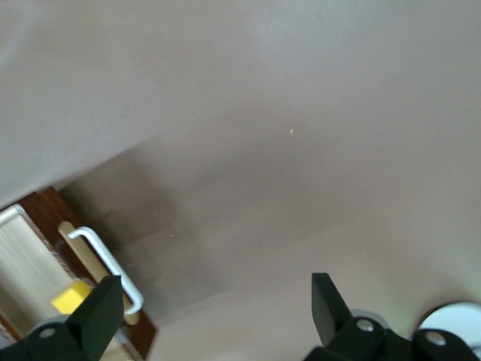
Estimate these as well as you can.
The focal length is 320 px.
From fingertips to the handle at (109,262), what's the distance?
40.5cm

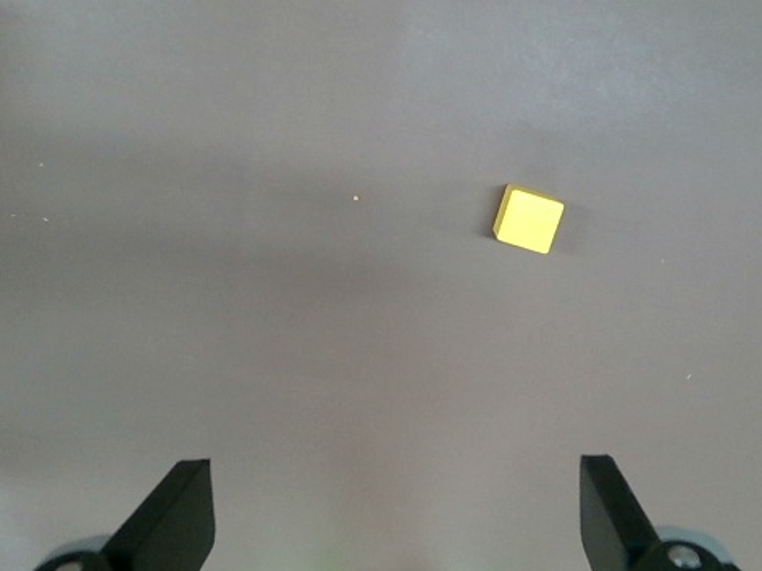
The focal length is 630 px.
From fingertips to the block at (530,220), what's the distance?
43.0cm

